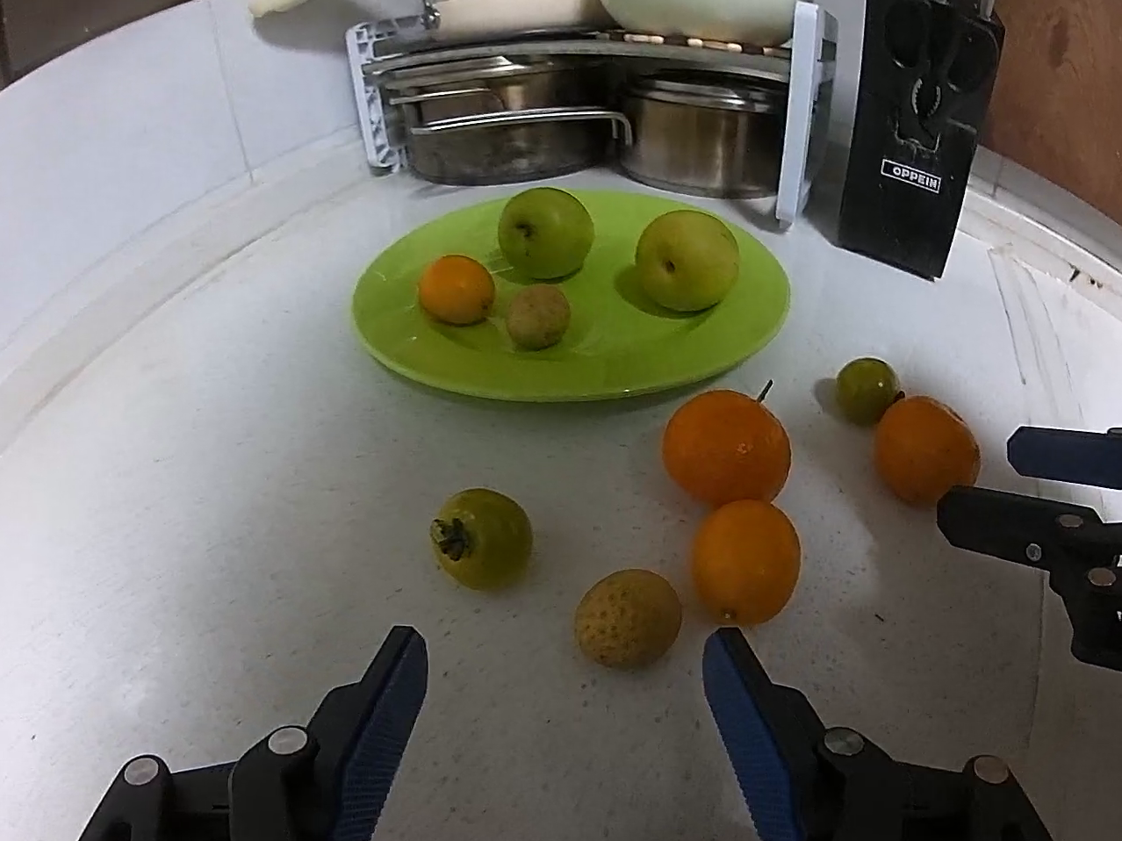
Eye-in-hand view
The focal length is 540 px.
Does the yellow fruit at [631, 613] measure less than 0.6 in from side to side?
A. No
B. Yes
A.
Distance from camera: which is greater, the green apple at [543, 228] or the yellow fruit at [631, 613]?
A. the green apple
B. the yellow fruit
A.
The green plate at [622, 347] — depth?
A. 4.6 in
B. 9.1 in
B.
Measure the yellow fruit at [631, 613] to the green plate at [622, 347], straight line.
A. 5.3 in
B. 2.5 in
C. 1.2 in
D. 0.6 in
A.
